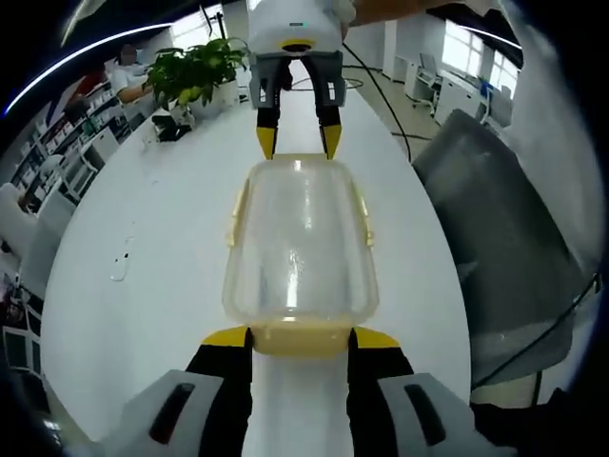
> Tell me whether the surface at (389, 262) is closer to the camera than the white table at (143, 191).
yes
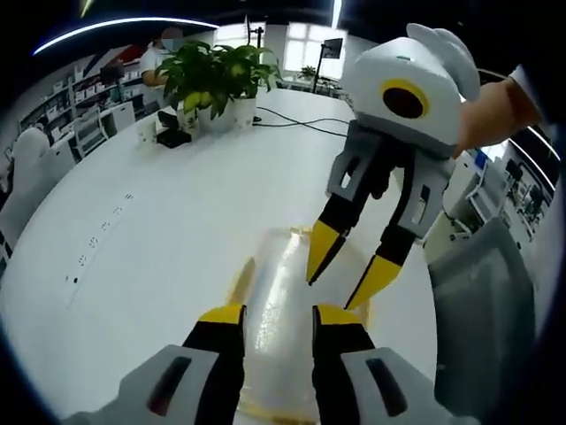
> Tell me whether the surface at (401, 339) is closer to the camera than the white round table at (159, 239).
yes
